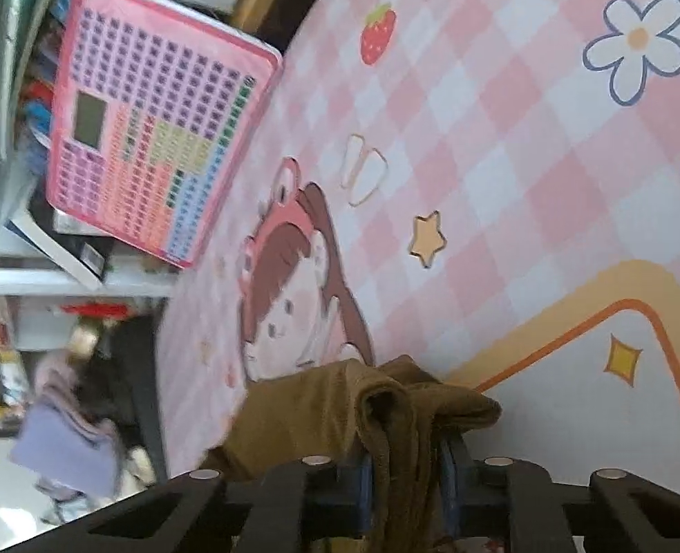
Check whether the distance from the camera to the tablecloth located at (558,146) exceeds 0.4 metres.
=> no
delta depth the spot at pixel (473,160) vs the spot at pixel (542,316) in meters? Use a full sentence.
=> Along the optical axis, the spot at pixel (473,160) is offset behind the spot at pixel (542,316) by 0.036 metres.
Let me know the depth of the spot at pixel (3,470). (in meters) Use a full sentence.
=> In camera coordinates, the spot at pixel (3,470) has a depth of 2.248 metres.
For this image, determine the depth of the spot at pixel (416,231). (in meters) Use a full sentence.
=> Along the camera's viewing axis, the spot at pixel (416,231) is 0.239 metres out.
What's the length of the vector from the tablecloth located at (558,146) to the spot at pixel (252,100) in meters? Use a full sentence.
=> A string stretched from the tablecloth located at (558,146) to the spot at pixel (252,100) would measure 0.326 metres.
